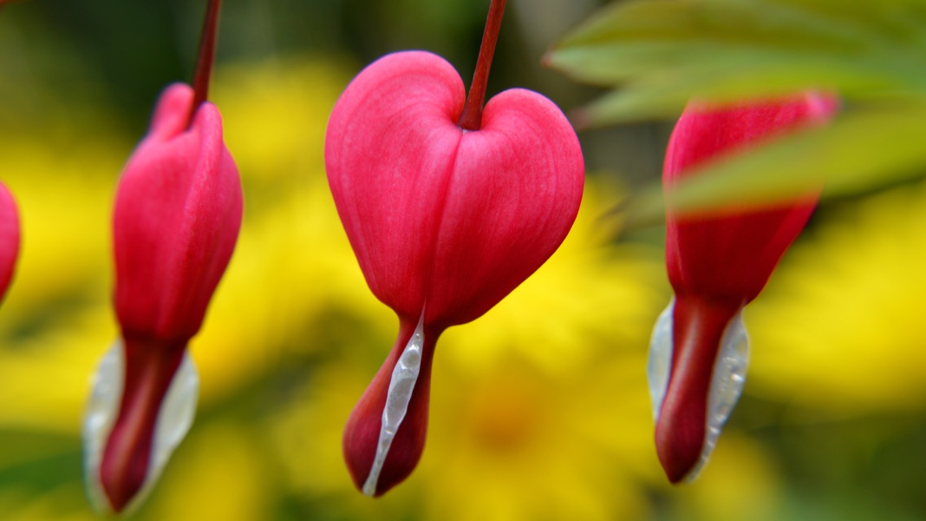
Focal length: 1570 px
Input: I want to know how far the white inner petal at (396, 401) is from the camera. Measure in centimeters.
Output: About 9.4 cm.
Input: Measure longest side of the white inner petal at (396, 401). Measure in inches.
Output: About 0.4 in.
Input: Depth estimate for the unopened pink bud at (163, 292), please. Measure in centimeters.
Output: About 10.3 cm.
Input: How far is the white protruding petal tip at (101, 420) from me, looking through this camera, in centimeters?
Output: About 10.9 cm.
